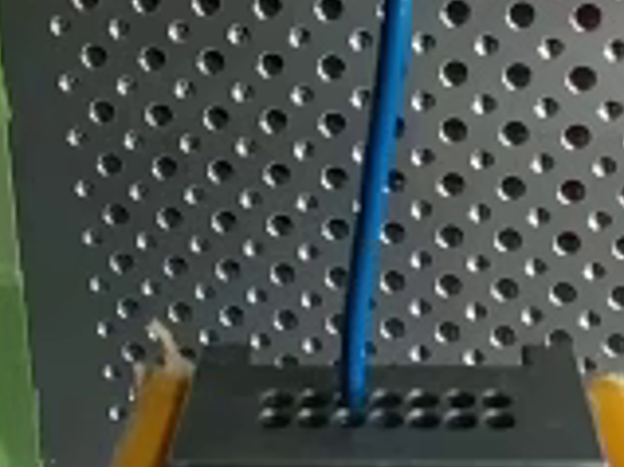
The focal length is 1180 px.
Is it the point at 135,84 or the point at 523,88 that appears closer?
the point at 523,88

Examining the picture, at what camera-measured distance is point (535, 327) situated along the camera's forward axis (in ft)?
1.374

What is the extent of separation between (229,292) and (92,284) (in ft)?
0.173

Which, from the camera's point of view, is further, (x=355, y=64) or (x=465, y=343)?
(x=465, y=343)

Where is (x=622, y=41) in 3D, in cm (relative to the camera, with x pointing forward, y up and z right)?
(36.1, 5.9, 9.6)

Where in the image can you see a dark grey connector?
[386,441]

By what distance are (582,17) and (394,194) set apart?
0.087 metres

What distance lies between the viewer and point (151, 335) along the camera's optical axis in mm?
451

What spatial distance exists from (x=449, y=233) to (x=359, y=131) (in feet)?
0.164

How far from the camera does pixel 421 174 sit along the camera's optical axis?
0.397 metres

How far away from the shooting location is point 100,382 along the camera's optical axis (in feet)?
1.533

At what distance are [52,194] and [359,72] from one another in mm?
123

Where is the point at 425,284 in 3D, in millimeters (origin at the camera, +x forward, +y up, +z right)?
(417, -18, 40)

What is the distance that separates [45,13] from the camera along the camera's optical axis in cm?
39.3

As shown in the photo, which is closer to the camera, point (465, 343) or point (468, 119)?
point (468, 119)

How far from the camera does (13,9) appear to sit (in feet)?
1.296

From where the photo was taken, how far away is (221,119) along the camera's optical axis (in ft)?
1.328

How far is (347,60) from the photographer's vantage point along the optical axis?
381 millimetres
